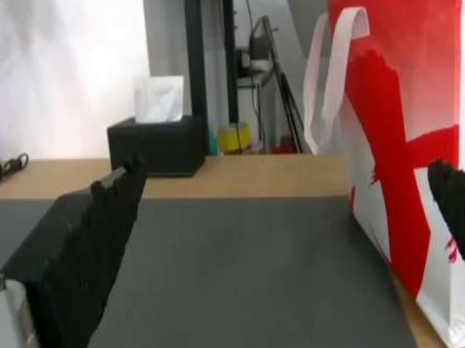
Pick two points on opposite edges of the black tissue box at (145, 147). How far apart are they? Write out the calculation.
Actual span ≈ 22.9 cm
Edge pixels: (110, 149), (207, 145)
Span in the image = √((207 − 110)² + (149 − 145)²) = 97 px
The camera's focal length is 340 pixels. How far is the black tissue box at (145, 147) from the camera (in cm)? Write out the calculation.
Distance = focal length × actual span ÷ span in the image = 340 × 22.9 ÷ 97 = 80.3 cm
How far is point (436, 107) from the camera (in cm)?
30.5
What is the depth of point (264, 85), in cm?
225.0
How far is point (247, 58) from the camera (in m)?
2.263
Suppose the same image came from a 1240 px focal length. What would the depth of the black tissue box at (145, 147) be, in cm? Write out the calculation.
Distance = focal length × actual span ÷ span in the image = 1240 × 22.9 ÷ 97 = 292.7 cm
